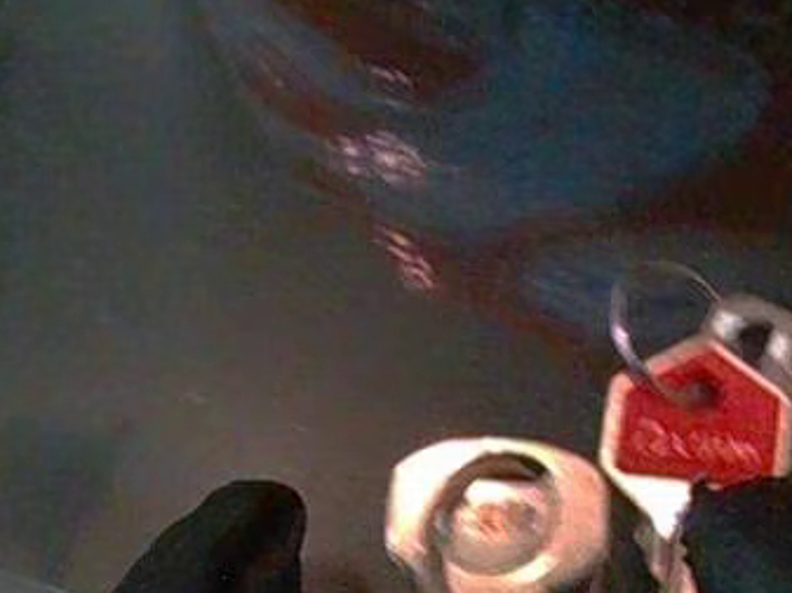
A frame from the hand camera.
the red key at (722, 436) width estimate: 2.0 cm
